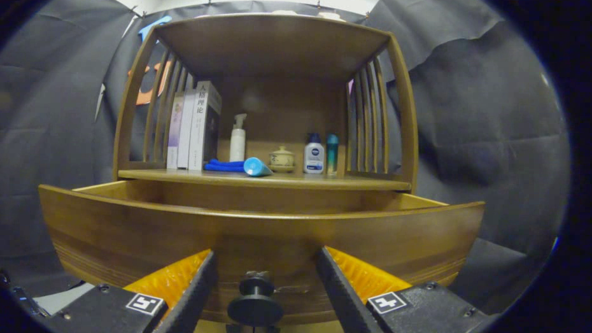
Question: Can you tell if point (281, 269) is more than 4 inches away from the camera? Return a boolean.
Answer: True

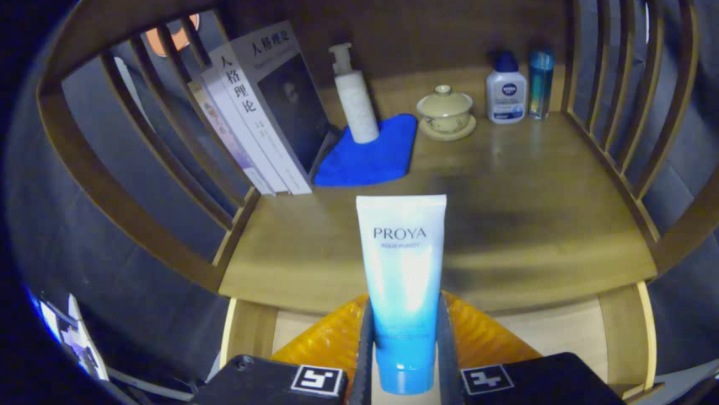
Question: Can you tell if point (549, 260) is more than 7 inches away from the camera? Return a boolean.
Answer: True

